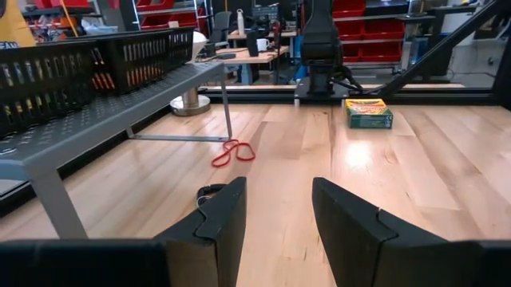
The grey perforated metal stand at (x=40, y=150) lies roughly 14.5 centimetres from the fingertips.
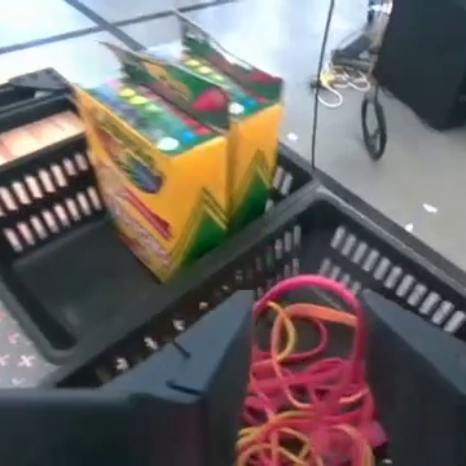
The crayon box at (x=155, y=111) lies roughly 10.9 centimetres from the fingertips.
